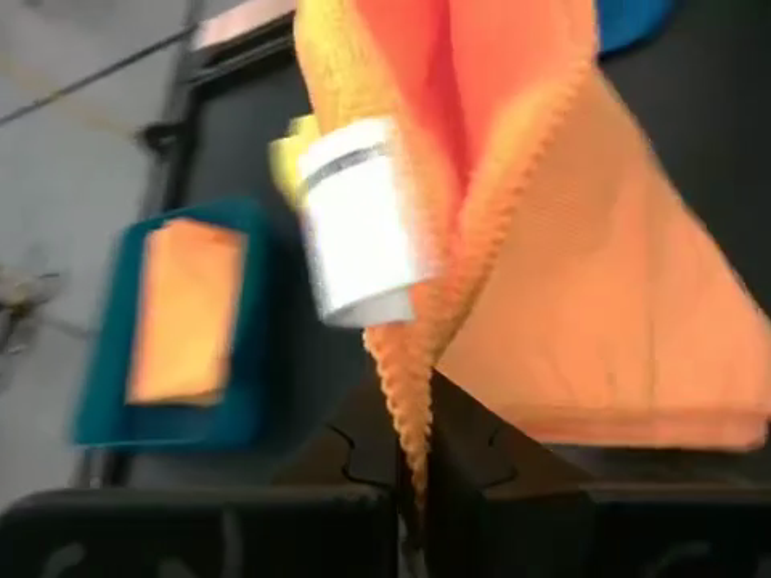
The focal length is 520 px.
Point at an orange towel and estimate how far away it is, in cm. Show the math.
Position in the image: (191, 273)
Opposite edges: (176, 401), (197, 222)
Size in the image = sqrt((197 - 176)^2 + (401 - 222)^2) = 180 px
True size ≈ 18.8 cm
Depth = focal length * true size / size in the image = 520 * 18.8 / 180 = 54.3 cm
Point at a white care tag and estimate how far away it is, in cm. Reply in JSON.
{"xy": [363, 240], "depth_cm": 8.3}
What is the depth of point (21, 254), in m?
2.56
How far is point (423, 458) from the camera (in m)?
0.08
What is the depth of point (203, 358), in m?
0.48
